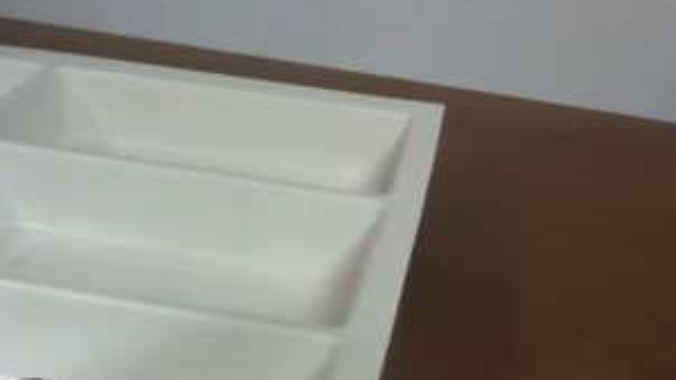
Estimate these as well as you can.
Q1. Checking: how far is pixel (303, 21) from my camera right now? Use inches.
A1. Its depth is about 24.8 inches.

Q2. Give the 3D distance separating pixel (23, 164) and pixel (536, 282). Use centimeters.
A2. About 28.7 centimeters, straight-line.

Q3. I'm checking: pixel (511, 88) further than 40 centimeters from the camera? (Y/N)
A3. Y

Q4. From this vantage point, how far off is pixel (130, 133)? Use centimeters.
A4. 50.1 centimeters.

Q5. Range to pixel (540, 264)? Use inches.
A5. I'd say 16.2 inches.

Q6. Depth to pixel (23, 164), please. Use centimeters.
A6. Around 41.0 centimeters.

